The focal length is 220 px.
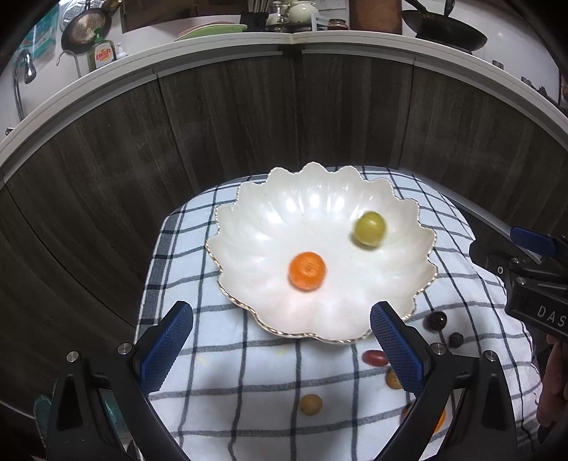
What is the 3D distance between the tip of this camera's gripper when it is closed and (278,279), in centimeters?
14.3

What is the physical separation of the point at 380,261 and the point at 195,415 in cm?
29.8

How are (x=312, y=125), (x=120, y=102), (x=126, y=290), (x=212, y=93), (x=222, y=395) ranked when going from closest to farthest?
(x=222, y=395), (x=120, y=102), (x=212, y=93), (x=126, y=290), (x=312, y=125)

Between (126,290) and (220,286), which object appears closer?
(220,286)

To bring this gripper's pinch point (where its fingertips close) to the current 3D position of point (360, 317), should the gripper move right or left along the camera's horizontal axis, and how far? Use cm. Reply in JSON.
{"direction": "right", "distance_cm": 8.8}

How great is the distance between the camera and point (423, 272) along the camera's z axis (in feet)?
0.682

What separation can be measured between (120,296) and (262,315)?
1.671 feet

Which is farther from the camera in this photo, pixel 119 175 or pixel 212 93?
pixel 212 93

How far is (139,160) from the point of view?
37.4cm

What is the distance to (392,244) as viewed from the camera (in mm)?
283

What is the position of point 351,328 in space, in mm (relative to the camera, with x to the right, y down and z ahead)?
(72, 89, 204)

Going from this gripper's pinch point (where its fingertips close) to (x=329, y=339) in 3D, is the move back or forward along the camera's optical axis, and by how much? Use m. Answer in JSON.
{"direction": "forward", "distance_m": 0.036}

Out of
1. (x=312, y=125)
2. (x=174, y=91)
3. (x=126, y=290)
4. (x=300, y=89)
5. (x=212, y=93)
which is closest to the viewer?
(x=174, y=91)

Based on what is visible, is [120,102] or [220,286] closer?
[220,286]

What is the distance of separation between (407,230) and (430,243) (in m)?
0.048

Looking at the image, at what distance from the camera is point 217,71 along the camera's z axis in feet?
1.284

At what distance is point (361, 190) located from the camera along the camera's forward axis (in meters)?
0.326

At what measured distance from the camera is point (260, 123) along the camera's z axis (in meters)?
0.582

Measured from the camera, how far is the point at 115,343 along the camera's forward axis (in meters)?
0.494

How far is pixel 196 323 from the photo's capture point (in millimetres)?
239

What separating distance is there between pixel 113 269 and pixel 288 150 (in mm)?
675

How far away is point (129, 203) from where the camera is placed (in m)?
0.401

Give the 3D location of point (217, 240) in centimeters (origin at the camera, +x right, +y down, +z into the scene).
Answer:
(-7.6, -0.1, 25.2)

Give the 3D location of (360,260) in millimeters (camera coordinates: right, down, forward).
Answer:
(108, 26, 283)

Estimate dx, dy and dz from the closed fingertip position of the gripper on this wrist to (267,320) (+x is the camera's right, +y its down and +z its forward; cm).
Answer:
(-1.2, 3.7, 5.9)

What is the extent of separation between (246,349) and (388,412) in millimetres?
173

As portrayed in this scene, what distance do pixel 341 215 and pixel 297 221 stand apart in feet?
0.234
